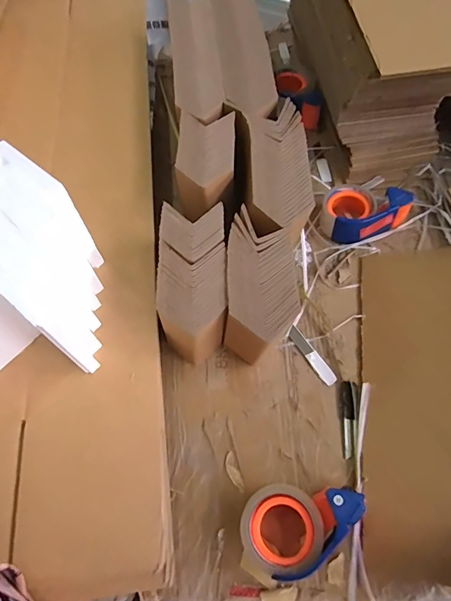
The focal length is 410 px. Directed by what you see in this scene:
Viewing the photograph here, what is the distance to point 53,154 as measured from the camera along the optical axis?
0.732m

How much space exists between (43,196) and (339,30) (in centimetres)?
55.7

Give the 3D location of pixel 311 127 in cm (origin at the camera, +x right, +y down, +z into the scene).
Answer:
(17.4, -34.8, 82.1)

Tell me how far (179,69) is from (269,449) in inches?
25.43

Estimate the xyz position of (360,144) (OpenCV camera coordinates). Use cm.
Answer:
(24.1, -27.8, 72.6)

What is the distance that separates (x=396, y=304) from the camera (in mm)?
627

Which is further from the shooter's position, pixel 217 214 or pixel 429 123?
pixel 429 123

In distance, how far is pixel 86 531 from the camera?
46.2 centimetres

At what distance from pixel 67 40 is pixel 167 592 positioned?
3.392 feet

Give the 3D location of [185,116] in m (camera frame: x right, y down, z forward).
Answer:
(-0.062, -0.290, 0.641)

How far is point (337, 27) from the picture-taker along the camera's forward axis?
0.684 m

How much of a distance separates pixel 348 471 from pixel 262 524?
0.438 feet

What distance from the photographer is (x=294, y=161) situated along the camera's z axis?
23.21 inches

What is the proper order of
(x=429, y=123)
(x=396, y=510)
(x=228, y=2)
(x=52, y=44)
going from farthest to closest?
(x=52, y=44) → (x=228, y=2) → (x=429, y=123) → (x=396, y=510)

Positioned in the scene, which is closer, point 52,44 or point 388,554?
point 388,554

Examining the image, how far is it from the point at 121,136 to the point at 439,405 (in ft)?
2.221

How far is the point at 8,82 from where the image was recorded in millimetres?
808

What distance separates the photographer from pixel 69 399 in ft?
1.748

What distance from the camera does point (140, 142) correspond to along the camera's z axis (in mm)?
738

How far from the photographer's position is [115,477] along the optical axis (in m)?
0.487

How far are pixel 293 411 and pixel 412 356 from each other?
189mm

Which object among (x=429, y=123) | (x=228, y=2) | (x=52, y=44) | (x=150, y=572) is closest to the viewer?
(x=150, y=572)

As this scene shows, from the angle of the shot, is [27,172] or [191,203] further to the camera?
[191,203]
